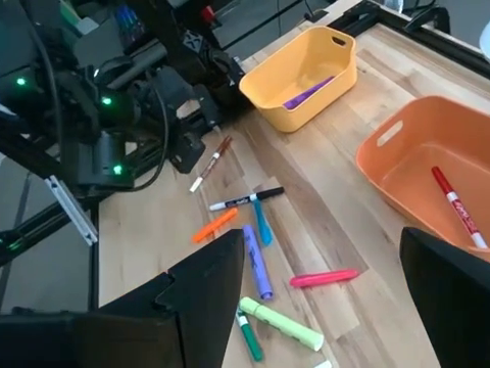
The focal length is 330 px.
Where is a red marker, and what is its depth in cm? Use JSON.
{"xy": [307, 280], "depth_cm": 41.8}
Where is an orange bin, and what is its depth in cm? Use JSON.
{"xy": [314, 59], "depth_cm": 67.6}
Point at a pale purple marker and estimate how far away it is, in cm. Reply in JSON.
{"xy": [262, 281], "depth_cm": 43.6}
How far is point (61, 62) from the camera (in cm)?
35.1
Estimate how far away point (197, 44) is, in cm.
60.7
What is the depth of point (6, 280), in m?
2.19
